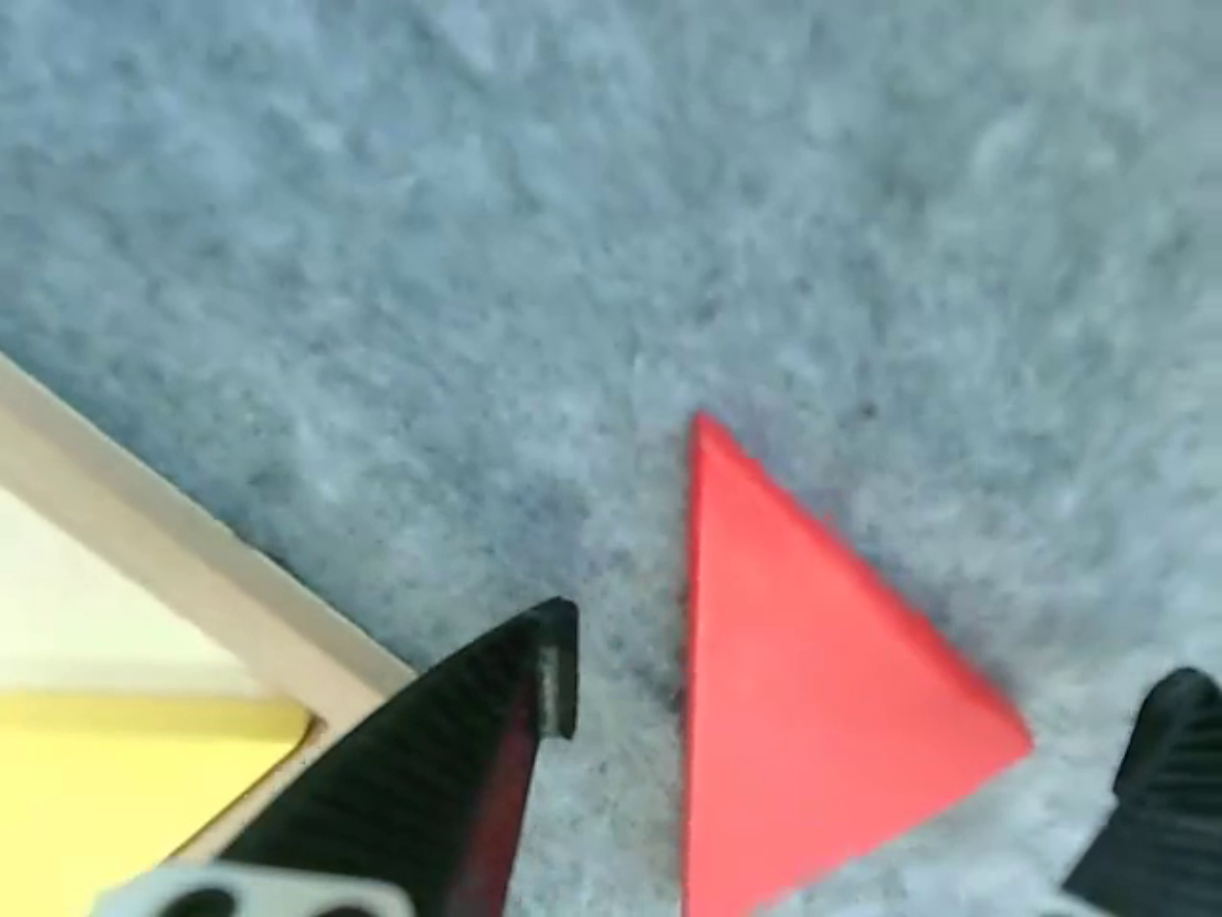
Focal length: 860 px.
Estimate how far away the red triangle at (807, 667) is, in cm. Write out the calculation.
Actual size ≈ 4.0 cm
Edge pixels: (690, 665), (973, 672)
Apparent size = √((973 - 690)² + (672 - 665)²) = 283 px
Depth = focal length × actual size / apparent size = 860 × 4.0 / 283 = 12.2 cm
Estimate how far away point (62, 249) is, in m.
0.104
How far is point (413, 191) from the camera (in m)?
0.100
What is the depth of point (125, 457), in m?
0.114
